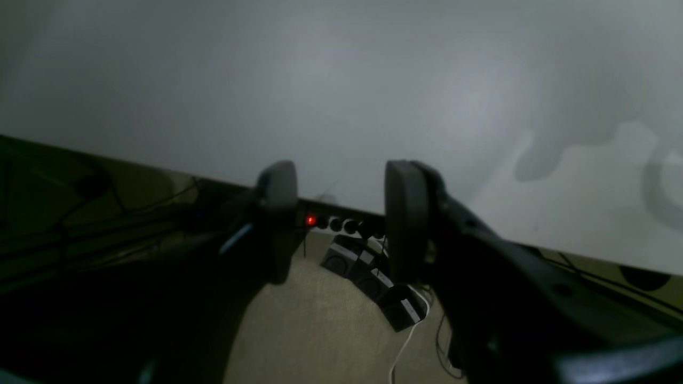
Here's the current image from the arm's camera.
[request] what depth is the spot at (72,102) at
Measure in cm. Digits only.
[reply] 17.5
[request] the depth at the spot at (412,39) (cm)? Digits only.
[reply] 17.0
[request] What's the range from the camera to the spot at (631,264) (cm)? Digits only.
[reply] 17.2
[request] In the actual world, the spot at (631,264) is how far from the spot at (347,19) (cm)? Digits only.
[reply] 22.6
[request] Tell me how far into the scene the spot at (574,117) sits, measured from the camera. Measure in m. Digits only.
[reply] 0.167
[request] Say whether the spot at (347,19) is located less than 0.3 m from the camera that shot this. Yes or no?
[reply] yes
